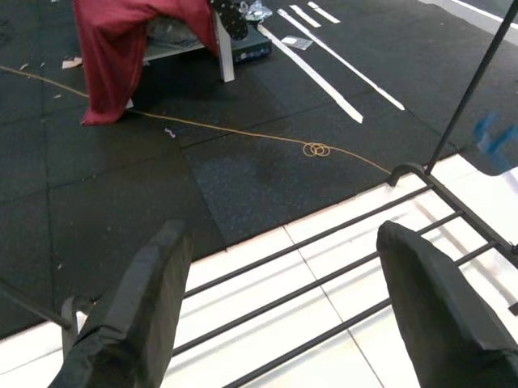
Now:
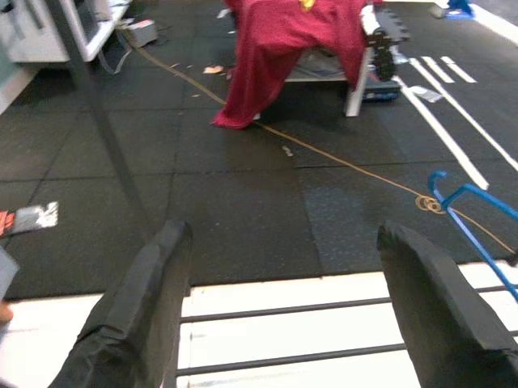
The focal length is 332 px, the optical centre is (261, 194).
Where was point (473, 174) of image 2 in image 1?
[350, 110]
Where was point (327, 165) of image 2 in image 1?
[213, 137]
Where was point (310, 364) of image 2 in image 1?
[230, 335]
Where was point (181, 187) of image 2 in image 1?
[60, 200]
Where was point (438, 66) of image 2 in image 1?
[305, 13]
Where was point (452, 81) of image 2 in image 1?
[320, 25]
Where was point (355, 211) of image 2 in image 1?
[247, 175]
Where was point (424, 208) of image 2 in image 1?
[311, 155]
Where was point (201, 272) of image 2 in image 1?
[100, 283]
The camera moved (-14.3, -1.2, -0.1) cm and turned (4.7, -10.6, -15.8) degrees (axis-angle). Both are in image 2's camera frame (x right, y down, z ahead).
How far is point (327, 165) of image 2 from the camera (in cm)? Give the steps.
Same point in image 1: (213, 137)
Lens distortion: small
Without the rotation = (213, 137) rotated by (-4.7, 10.6, 15.8) degrees = (288, 162)
Parallax in x = 288 - 327 = -39 px
Pixels from centre = 288 - 261 = 27 px
Depth = (focal length * move right - pixels from centre * move ahead) / parallax = (332 * (-14.3) - 27 * (-0.1)) / (-39) = (-4747.6 - (-2.7)) / (-39) = -4744.9 / (-39) = 121.7 cm
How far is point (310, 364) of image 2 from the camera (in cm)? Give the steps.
Same point in image 1: (230, 335)
Lens distortion: small
Without the rotation = (230, 335) rotated by (-4.7, 10.6, 15.8) degrees = (249, 360)
Parallax in x = 249 - 310 = -61 px
Pixels from centre = 249 - 261 = -12 px
Depth = (focal length * move right - pixels from centre * move ahead) / parallax = (332 * (-14.3) - (-12) * (-0.1)) / (-61) = (-4747.6 - 1.2) / (-61) = -4748.8 / (-61) = 77.8 cm
